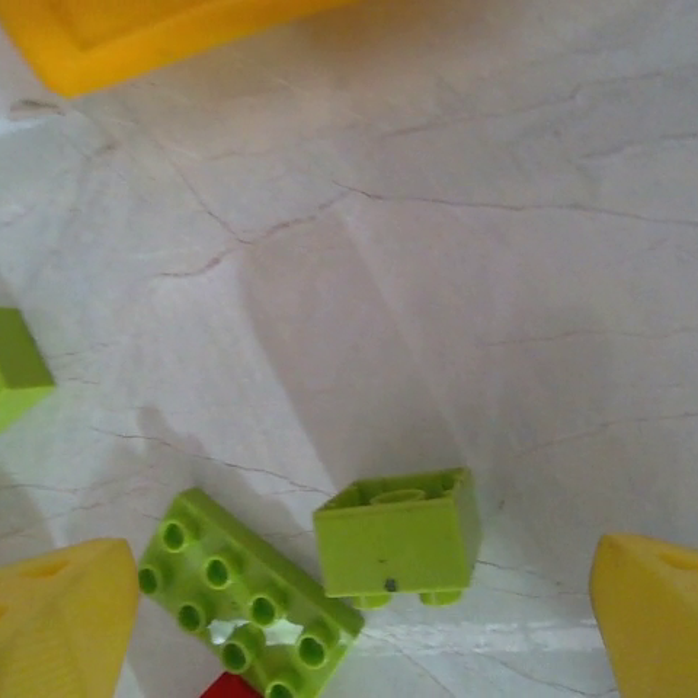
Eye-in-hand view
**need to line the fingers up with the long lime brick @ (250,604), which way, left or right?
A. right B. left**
B

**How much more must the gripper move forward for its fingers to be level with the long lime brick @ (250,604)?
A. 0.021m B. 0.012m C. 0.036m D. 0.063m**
C

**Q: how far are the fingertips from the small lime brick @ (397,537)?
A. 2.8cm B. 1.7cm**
A

